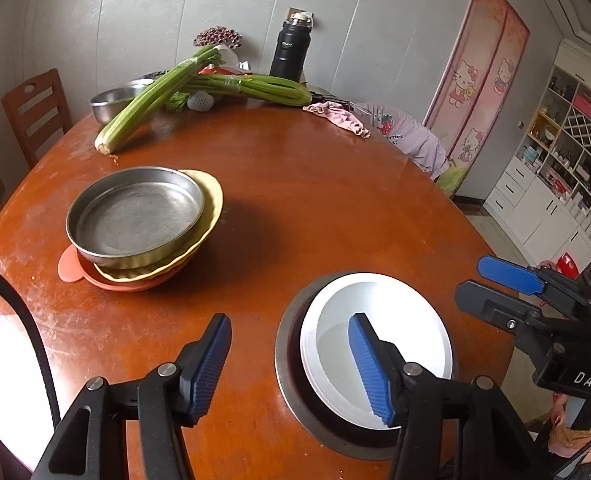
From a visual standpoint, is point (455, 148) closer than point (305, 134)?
No

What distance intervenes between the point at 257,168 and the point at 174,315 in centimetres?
25.9

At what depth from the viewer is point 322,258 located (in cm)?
27.2

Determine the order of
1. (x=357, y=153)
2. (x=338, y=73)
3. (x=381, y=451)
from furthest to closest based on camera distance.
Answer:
(x=338, y=73), (x=357, y=153), (x=381, y=451)

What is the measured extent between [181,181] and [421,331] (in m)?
0.262

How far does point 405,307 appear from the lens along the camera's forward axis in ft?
0.582

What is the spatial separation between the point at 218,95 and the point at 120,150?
0.297 metres

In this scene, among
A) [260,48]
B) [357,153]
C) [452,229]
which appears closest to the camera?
[452,229]

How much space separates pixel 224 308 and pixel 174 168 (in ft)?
0.787

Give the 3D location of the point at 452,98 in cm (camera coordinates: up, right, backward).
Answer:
(101.2, 110.4, -138.0)

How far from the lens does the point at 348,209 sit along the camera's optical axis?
1.156 feet

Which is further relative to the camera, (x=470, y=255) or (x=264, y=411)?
(x=470, y=255)

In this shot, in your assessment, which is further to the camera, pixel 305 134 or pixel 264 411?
pixel 305 134

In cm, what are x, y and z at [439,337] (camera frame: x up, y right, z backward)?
(-6.7, 10.1, -15.3)

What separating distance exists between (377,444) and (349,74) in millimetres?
1463

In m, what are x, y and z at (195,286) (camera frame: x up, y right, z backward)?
(-0.040, -0.087, -0.212)

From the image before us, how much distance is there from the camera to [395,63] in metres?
1.142

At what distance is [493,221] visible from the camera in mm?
2429

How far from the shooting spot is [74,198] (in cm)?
25.2

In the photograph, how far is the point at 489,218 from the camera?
2.438m

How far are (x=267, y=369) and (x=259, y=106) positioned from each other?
63.0 cm

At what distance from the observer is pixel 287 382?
0.133 m

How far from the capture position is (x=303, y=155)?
448 millimetres
